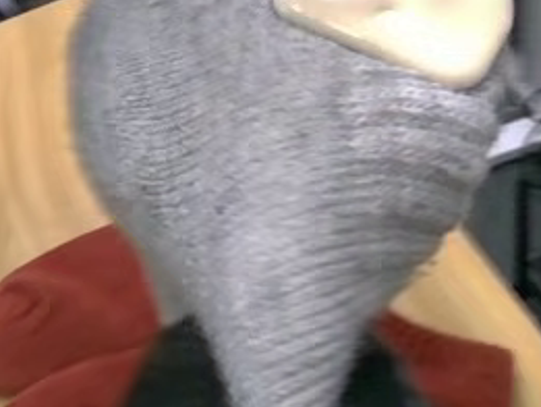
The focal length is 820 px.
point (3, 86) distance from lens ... 452 mm
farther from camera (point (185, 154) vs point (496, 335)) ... point (496, 335)
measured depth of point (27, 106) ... 433 mm
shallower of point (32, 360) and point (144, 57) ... point (144, 57)
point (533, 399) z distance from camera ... 261 mm
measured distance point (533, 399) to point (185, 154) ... 213 mm
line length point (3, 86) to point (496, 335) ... 308 mm
